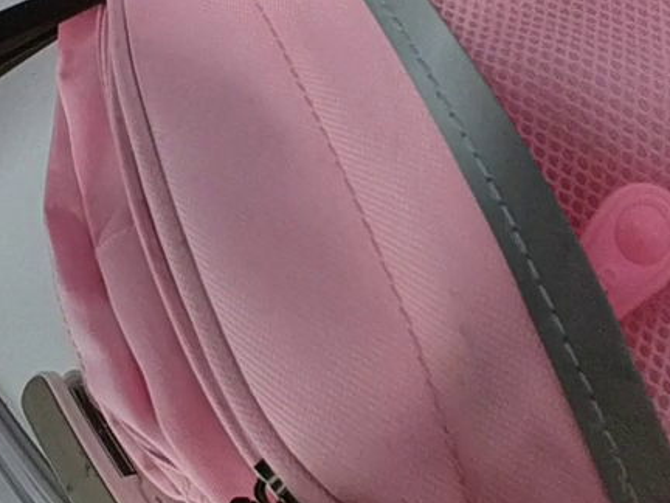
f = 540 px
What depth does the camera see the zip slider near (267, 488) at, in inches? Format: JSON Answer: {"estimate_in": 3.5}
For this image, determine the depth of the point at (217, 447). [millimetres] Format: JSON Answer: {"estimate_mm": 117}
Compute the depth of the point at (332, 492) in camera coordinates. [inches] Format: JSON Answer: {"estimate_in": 3.4}
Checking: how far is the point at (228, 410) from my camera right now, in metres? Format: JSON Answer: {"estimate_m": 0.097}
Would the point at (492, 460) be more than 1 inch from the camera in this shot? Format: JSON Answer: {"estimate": true}
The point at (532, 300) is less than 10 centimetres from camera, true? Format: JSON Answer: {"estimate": true}
